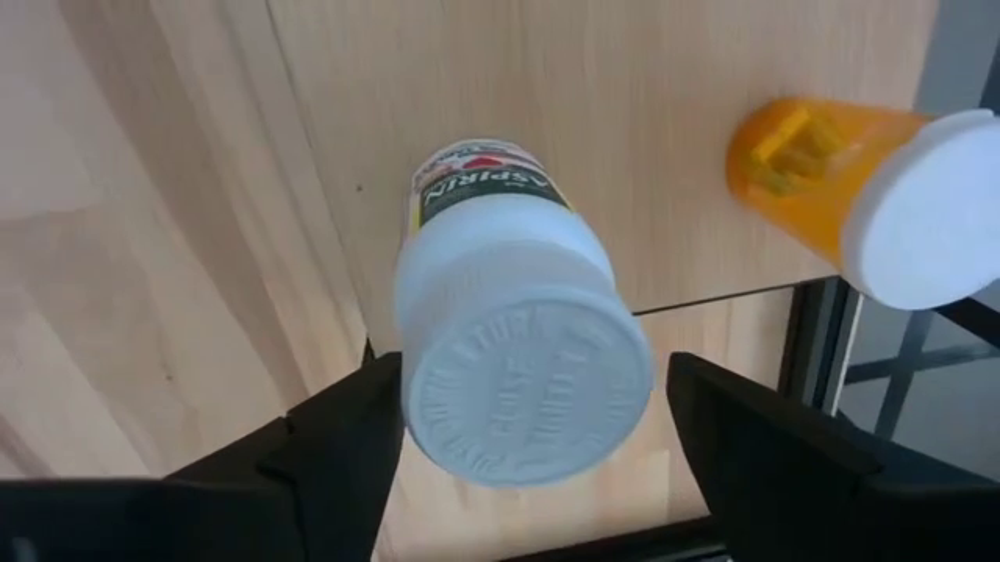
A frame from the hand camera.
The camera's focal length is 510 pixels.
If this picture were projected onto a screen, which side would the white cap at pixel (928, 216) be on for the audience in front: right or left?
Right
Would 'it's to the left of the white-capped aspirin bottle at pixel (500, 297)' be a correct hint for locating the white cap at pixel (928, 216) in this photo?
No
If a torch held at the camera lights two identical objects, which ends up lit more strongly, the white-capped aspirin bottle at pixel (500, 297) or the white cap at pixel (928, 216)?
The white-capped aspirin bottle
Of the statements the white-capped aspirin bottle at pixel (500, 297) is nearer or the white cap at pixel (928, 216) is nearer, regarding closeness to the lens, which one holds?
The white-capped aspirin bottle is nearer
